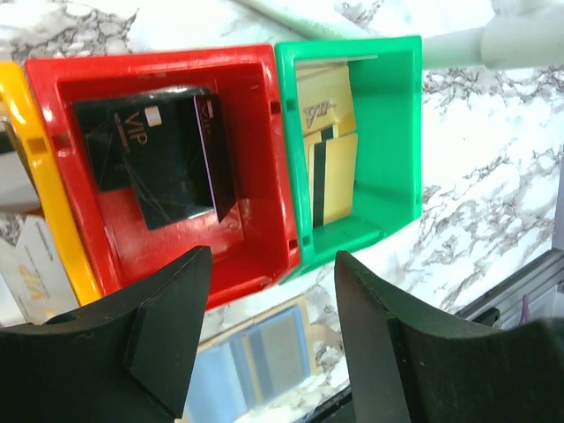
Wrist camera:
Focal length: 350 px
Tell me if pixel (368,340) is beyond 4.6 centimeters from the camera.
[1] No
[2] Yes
[2]
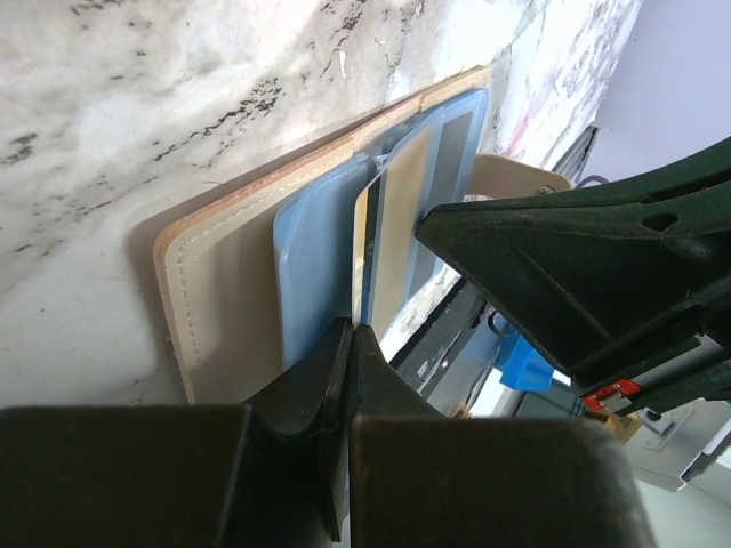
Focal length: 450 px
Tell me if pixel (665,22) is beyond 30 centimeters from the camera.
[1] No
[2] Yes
[2]
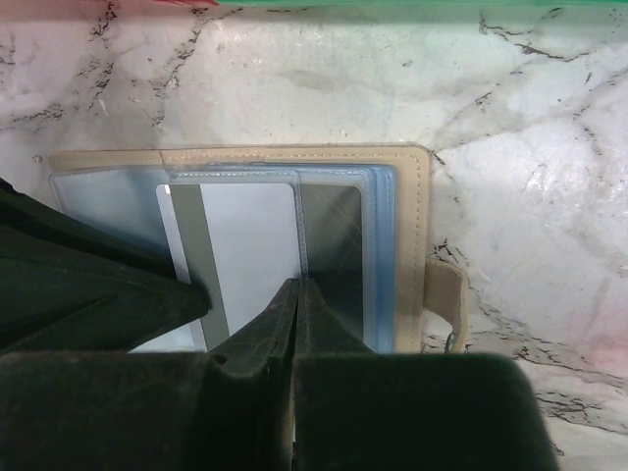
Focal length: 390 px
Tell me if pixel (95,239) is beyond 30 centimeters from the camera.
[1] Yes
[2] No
[2]
